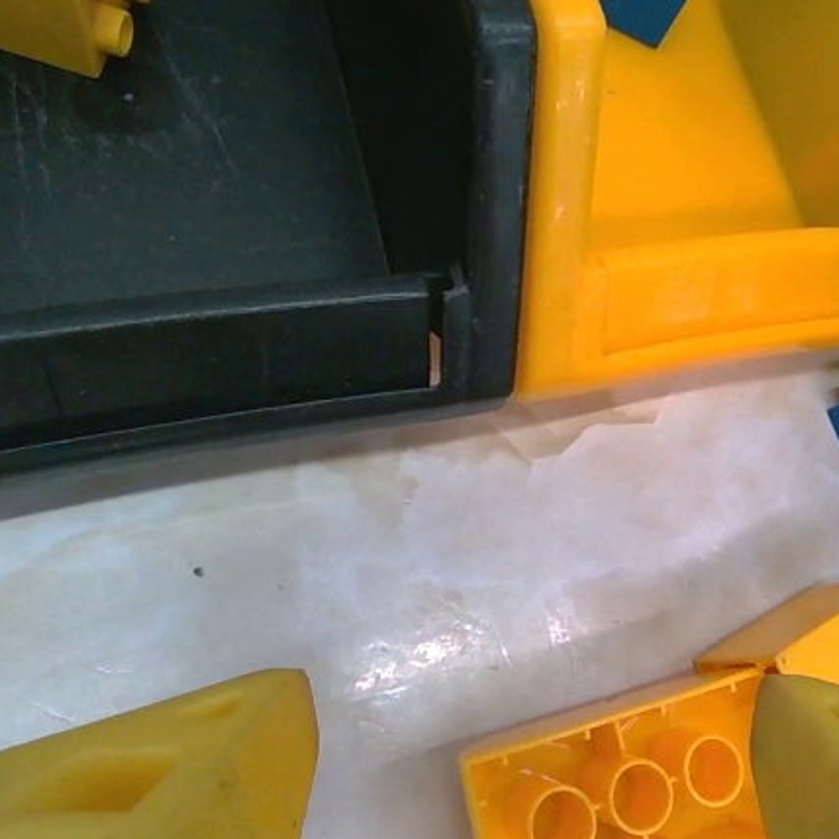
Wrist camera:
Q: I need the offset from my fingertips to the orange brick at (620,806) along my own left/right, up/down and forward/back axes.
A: 1.6 cm right / 5.4 cm down / 2.8 cm forward
